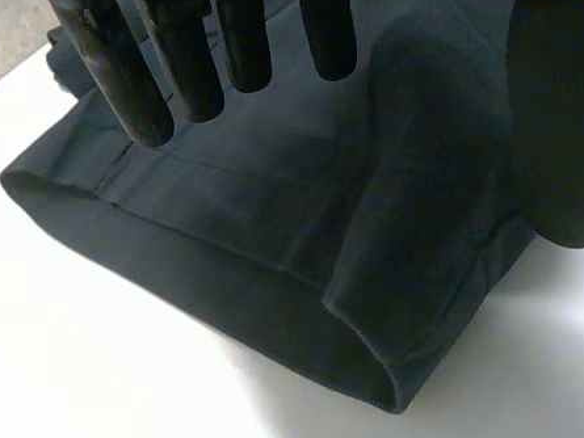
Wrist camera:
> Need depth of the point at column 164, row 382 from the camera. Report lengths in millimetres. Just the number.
350
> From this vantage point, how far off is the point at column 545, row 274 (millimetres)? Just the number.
302
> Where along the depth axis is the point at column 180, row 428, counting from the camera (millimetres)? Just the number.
329
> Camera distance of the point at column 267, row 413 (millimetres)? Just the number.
315
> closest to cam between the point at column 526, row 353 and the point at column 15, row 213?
point at column 526, row 353
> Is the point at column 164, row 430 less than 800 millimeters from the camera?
Yes
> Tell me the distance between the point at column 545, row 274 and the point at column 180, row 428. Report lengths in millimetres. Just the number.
244
